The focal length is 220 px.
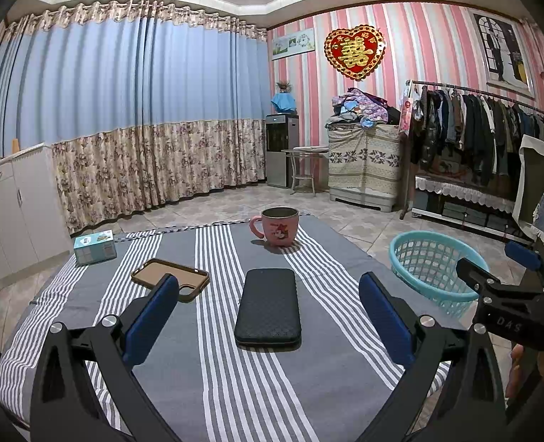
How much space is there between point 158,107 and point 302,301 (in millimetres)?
2505

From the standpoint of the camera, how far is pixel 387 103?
6.579 feet

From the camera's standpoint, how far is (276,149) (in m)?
2.97

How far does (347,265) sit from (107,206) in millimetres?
2382

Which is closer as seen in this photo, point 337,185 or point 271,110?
point 337,185

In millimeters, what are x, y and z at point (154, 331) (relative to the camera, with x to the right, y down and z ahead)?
(-48, 46, 72)

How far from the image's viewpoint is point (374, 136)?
185.1 centimetres

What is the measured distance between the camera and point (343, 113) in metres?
2.01

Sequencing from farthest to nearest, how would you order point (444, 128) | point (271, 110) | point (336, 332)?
1. point (271, 110)
2. point (444, 128)
3. point (336, 332)

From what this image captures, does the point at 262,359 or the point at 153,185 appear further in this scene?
the point at 153,185

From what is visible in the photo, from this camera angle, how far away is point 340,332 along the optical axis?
0.806 feet

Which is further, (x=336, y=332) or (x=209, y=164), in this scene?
(x=209, y=164)

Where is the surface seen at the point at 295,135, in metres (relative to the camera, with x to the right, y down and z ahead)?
(0.325, -1.176, 2.884)

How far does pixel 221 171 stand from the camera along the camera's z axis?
111.71 inches

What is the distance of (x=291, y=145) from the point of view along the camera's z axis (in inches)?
113.90

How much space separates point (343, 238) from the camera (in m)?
0.50

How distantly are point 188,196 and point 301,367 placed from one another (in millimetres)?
2735

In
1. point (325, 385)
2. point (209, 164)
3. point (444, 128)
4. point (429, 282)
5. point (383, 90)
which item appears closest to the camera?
point (325, 385)

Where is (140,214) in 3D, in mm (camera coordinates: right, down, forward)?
(-1467, -62, 2149)

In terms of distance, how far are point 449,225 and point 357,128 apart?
1350mm

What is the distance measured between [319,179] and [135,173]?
2.23m

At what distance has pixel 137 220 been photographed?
1989 millimetres

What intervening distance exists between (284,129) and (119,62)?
89.86 inches
